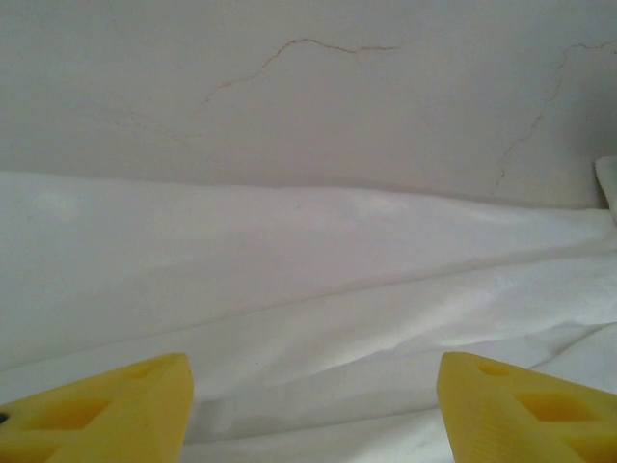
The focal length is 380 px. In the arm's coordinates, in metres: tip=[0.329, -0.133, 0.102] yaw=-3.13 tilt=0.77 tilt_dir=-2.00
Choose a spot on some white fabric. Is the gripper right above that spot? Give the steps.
White fabric: at (313, 304)
Spot straight below the gripper: (244, 349)
Error right in the picture ~ 0.034 m
Error up in the picture ~ 0.020 m
Picture right, in the arm's axes = (cos(yaw), sin(yaw)) = (cos(-3.13), sin(-3.13)) = (-1.000, -0.012)
Picture up, in the arm's axes = (-sin(yaw), cos(yaw)) = (0.012, -1.000)
Move = error right * picture right + error up * picture up = 0.034 * (-1.000, -0.012) + 0.020 * (0.012, -1.000) = (-0.034, -0.020) m
Goal = tip + move = (0.329, -0.133) + (-0.034, -0.020) = (0.295, -0.153) m
Length of the move = sqrt((-0.034)**2 + (-0.020)**2) = 0.039 m
Lined up (within 0.02 m)? 0.039 >= 0.02, so no
